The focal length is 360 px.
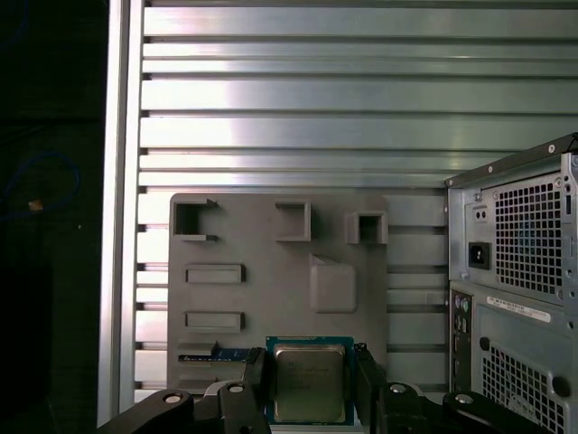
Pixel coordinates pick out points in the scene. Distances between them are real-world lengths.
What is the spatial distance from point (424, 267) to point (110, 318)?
32.5 cm

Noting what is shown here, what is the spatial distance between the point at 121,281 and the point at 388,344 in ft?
0.928

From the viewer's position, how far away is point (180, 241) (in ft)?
1.180

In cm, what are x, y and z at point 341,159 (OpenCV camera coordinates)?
(5.4, -6.4, 36.8)

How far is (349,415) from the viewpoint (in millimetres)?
144

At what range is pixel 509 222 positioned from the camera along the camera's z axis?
27.8 centimetres

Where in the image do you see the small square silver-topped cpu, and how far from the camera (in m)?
(309, 384), 0.142 m

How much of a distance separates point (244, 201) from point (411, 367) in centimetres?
23.8

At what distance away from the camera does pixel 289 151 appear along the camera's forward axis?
37.0 cm

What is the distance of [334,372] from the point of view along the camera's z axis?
0.143 metres

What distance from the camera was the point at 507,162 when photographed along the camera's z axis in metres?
0.258

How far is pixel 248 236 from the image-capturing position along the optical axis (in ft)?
1.177

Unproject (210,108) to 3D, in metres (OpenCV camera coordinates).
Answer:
(-0.082, -0.117, 0.372)

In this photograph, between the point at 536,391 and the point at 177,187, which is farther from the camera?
the point at 177,187

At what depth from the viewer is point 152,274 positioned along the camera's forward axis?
14.41 inches

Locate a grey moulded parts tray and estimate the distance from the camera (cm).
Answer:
[263, 299], 35.5 cm

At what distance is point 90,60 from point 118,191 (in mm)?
1153

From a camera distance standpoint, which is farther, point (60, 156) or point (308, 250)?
point (60, 156)

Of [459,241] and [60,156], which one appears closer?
[459,241]
